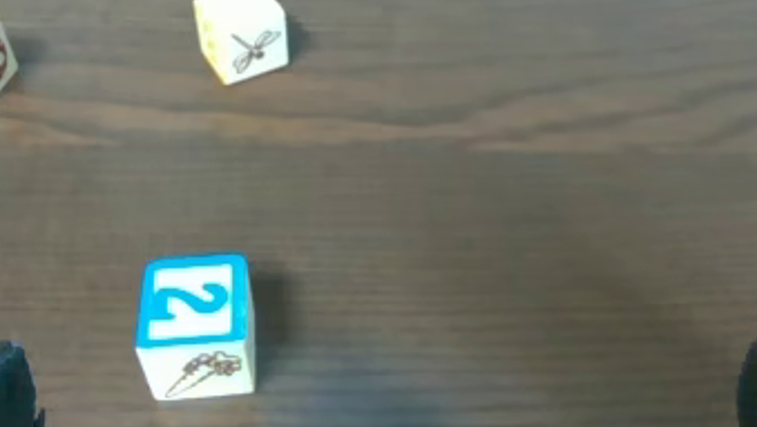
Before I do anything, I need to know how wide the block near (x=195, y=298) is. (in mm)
approx. 32 millimetres
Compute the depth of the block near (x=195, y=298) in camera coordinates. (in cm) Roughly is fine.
approx. 21 centimetres
